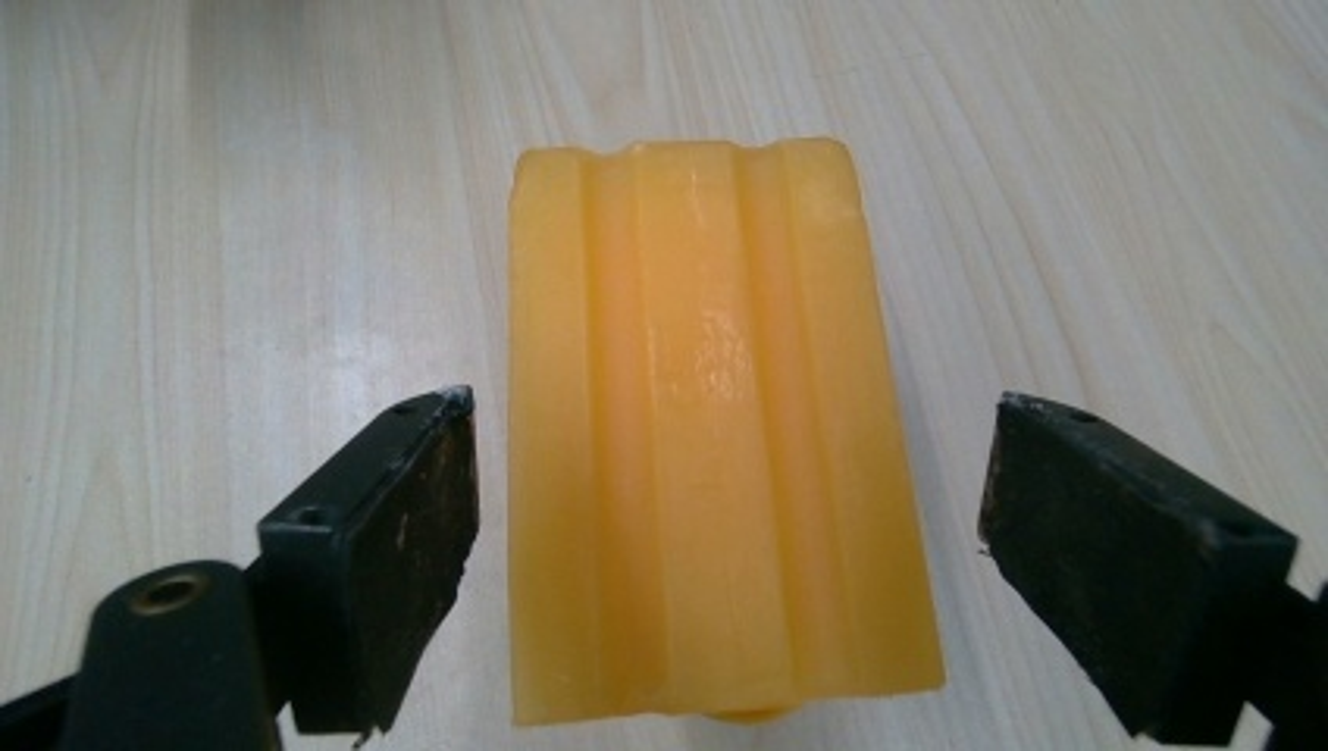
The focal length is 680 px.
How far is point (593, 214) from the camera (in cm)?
13.5
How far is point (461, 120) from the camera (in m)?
0.245
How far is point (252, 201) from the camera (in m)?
0.234
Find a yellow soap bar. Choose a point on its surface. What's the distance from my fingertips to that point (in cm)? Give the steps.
Where the fingertips would meet: at (716, 414), depth ~ 11.2 cm
Yellow soap bar: at (715, 586), depth ~ 11.4 cm
Forward = object depth - fingertip depth = 11.4 - 11.2 = 0.2 cm
Right of the fingertips ~ 0.0 cm
Down from the fingertips ~ 2.9 cm
Straight-line distance = sqrt(forward**2 + right**2 + down**2) = sqrt(0.2**2 + 0.0**2 + 2.9**2) = 2.9 cm
